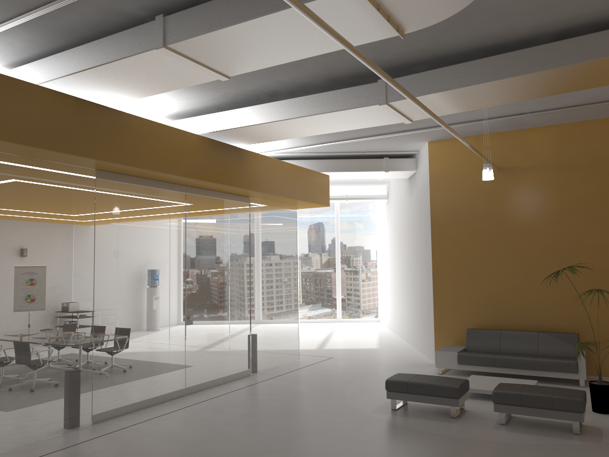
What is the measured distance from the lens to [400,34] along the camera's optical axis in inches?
191

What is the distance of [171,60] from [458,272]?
714 centimetres

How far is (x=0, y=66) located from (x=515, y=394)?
7.50 meters

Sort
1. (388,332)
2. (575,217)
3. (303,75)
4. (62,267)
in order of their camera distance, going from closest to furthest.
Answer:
(62,267)
(303,75)
(575,217)
(388,332)

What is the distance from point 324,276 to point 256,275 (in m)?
8.93

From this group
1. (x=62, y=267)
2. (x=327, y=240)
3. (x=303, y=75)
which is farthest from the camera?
(x=327, y=240)

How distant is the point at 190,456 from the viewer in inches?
217

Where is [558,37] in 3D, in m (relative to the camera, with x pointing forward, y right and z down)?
(5.95, 2.86, -2.16)

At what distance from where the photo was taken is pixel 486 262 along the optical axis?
10166mm

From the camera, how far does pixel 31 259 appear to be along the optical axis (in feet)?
20.1

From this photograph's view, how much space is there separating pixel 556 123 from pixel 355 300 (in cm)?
1047

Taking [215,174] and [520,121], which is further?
[520,121]

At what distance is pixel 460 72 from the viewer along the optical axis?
20.4ft

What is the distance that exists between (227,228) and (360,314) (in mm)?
10352

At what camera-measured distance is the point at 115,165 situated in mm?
6736

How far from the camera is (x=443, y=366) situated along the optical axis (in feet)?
30.9

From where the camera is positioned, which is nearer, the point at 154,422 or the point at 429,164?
the point at 154,422

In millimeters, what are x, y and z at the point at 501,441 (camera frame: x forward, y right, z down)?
(5852, 2181, 2359)

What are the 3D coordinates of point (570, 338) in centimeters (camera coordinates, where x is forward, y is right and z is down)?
(902, 455, 188)

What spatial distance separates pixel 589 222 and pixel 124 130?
7.86m

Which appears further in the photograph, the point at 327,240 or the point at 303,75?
the point at 327,240

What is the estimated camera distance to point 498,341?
9.55 m

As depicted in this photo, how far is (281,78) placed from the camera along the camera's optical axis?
23.4 ft
